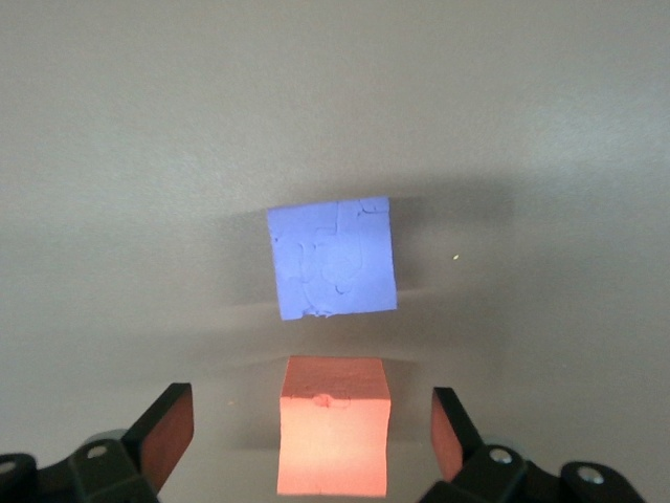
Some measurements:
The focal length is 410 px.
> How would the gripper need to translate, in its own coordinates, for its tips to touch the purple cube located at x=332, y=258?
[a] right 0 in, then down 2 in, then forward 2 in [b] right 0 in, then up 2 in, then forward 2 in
b
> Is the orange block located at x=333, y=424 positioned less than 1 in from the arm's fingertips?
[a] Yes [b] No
b
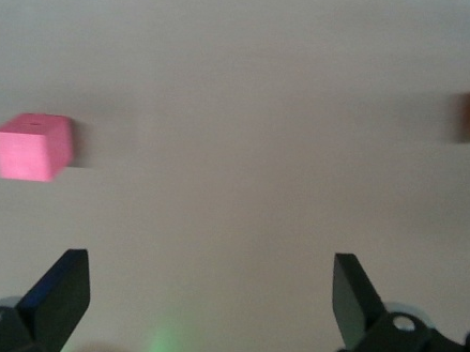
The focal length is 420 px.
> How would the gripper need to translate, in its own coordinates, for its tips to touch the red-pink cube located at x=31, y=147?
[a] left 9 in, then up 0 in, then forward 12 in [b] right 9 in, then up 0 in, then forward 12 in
a
